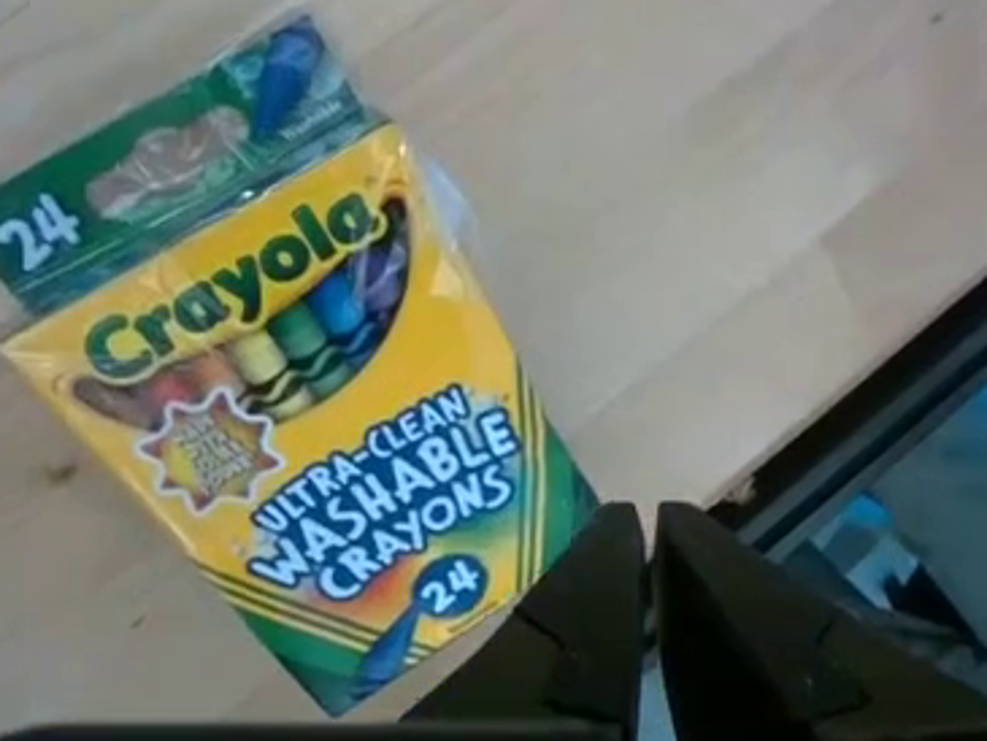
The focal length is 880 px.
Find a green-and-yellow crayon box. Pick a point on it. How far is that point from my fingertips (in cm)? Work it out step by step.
Where the fingertips would meet: at (637, 549), depth ≈ 11.0 cm
Green-and-yellow crayon box: at (282, 374), depth ≈ 15.3 cm
Ahead = object depth − fingertip depth = 15.3 − 11.0 = 4.3 cm
Right of the fingertips ≈ -5.8 cm
Down from the fingertips ≈ -2.3 cm
Distance = √(ahead² + right² + down²) = √(4.3² + (-5.8)² + (-2.3)²) = 7.6 cm
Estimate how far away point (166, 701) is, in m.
0.200
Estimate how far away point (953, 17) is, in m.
0.213
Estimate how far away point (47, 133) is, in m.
0.152
